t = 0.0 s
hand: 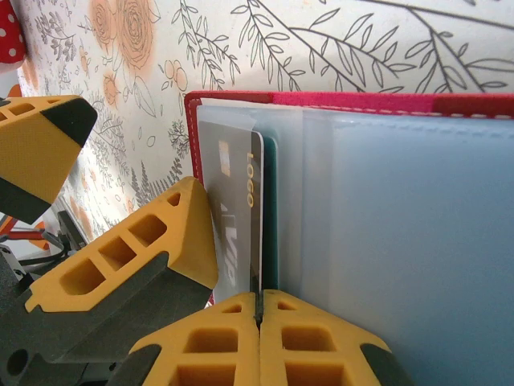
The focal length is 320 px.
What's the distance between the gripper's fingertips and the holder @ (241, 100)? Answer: 6.6 cm
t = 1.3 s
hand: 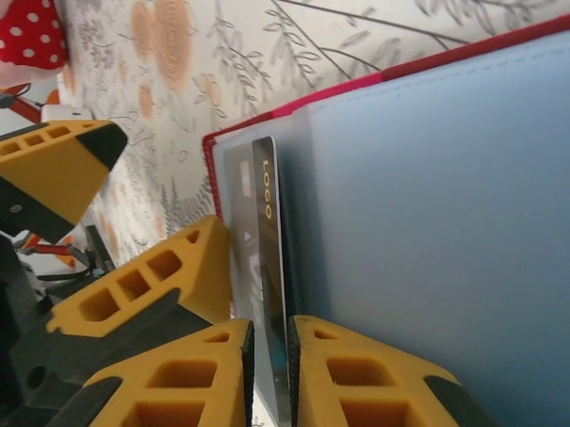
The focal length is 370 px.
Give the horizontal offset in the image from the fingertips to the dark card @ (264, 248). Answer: left: 0.2 cm
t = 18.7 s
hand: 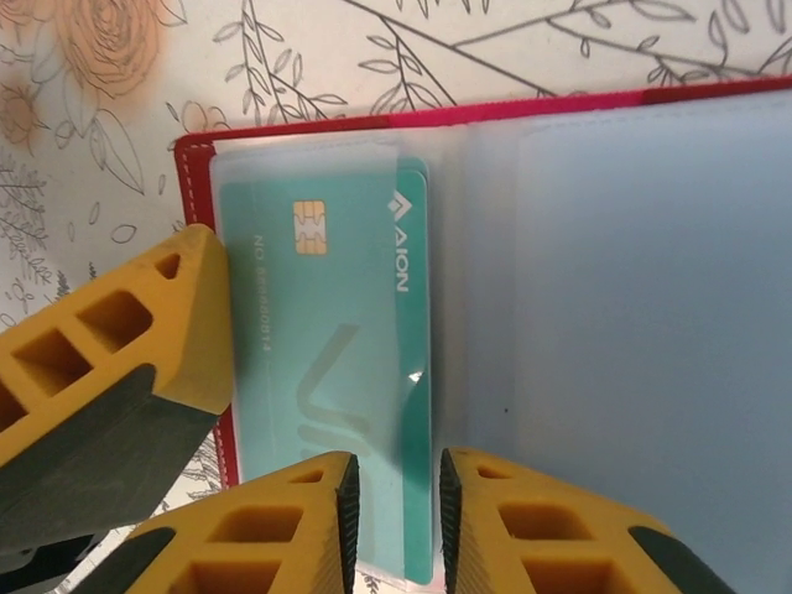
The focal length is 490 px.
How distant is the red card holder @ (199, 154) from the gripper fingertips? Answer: 8.9 cm
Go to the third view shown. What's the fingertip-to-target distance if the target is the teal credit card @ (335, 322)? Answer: 3.3 cm
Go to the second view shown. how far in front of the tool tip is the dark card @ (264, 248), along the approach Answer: 2.4 cm
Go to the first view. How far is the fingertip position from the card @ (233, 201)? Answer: 3.7 cm
